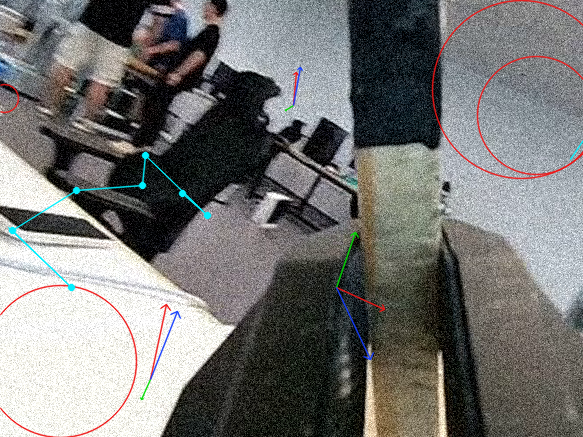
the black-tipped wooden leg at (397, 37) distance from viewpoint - 7cm
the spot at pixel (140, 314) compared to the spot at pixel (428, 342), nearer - The spot at pixel (428, 342)
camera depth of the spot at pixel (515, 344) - 6cm
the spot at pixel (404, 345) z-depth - 8cm
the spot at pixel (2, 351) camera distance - 53cm
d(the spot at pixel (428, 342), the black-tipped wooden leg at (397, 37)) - 5cm
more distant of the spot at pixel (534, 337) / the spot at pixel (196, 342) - The spot at pixel (196, 342)
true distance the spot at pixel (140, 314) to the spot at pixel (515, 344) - 68cm
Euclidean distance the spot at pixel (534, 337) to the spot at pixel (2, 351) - 55cm
